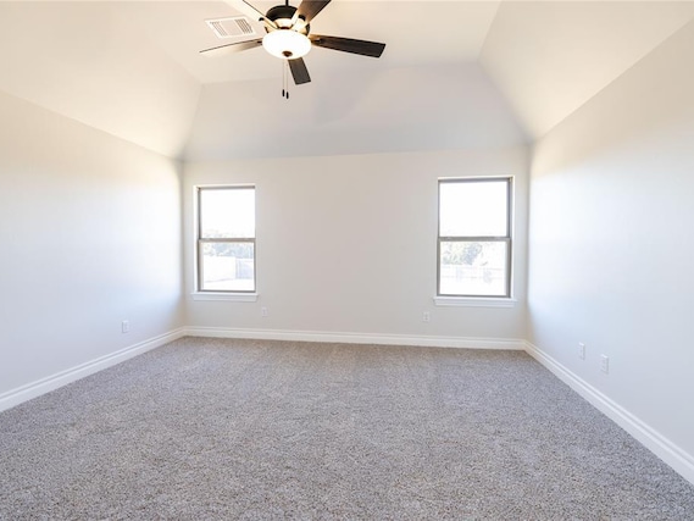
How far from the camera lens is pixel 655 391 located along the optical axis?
1909mm

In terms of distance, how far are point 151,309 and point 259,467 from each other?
2.80 meters

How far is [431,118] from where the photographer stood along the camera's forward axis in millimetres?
3465

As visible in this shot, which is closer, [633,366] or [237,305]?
[633,366]

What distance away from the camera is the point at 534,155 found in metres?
3.49

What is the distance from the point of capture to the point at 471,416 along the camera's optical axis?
7.44 feet

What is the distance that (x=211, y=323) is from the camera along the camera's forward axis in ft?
13.9

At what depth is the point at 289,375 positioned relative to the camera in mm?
2975

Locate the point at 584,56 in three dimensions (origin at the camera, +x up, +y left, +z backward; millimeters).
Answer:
(1435, -1674, -2218)

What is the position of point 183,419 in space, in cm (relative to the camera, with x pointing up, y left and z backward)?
(-114, 117, -219)

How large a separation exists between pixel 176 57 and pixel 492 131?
3357 mm

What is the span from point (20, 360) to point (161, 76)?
2763mm

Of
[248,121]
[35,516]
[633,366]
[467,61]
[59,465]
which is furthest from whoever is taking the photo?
[248,121]

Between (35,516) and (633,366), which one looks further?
(633,366)

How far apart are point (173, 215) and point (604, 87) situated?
460 cm

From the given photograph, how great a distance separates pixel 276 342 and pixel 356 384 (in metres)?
1.61

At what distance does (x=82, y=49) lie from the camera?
7.74ft

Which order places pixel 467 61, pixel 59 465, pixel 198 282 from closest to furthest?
1. pixel 59 465
2. pixel 467 61
3. pixel 198 282

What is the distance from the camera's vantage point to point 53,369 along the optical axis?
2.61m

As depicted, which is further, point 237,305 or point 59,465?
point 237,305

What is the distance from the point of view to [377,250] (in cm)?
392

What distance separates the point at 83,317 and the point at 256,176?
2427 mm

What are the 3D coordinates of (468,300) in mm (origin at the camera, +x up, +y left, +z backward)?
(-492, -1476, -3787)
